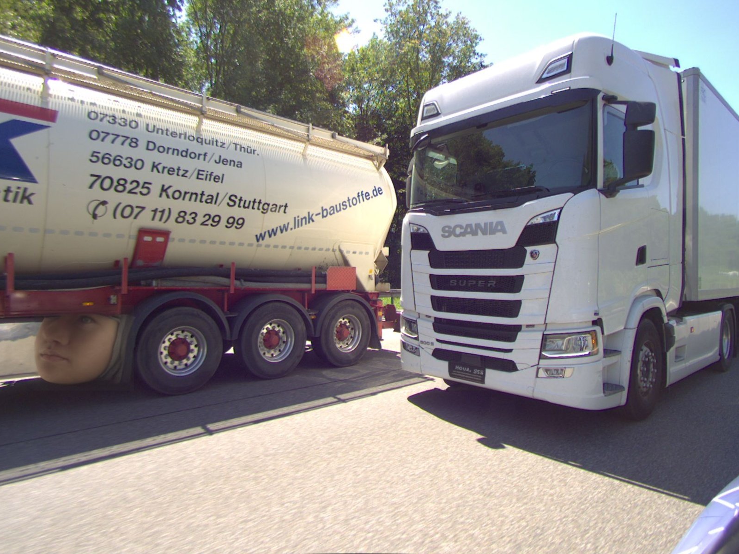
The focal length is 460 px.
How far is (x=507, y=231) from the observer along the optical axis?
485cm

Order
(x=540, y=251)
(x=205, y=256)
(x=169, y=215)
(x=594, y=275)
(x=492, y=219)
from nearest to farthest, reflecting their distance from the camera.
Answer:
1. (x=594, y=275)
2. (x=540, y=251)
3. (x=492, y=219)
4. (x=169, y=215)
5. (x=205, y=256)

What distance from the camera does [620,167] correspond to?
203 inches

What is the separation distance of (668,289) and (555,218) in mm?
1924

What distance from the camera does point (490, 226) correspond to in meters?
5.03

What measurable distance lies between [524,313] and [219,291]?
3.73 m

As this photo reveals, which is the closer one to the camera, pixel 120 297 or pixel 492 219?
pixel 492 219

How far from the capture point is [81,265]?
5.28 m

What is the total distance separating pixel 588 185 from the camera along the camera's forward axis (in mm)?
4288

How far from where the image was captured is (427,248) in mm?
5817

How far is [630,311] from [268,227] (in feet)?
14.8

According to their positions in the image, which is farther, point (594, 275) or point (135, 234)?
point (135, 234)

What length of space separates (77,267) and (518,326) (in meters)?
4.98

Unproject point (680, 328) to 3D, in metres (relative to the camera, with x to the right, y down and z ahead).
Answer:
(3.52, 0.55, 5.28)

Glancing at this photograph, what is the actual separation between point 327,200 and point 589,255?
3.96 meters

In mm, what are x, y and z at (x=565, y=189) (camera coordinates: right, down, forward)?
(1867, -804, 4416)

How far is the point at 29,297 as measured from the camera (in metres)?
4.98

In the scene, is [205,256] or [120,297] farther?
[205,256]

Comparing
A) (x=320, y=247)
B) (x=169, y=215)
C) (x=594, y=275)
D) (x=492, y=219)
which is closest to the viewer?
(x=594, y=275)

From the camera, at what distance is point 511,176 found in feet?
16.1

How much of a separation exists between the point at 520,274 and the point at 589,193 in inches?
43.0

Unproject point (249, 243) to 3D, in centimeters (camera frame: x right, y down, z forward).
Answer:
(-167, -45, 631)

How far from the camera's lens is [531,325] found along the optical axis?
4700 millimetres
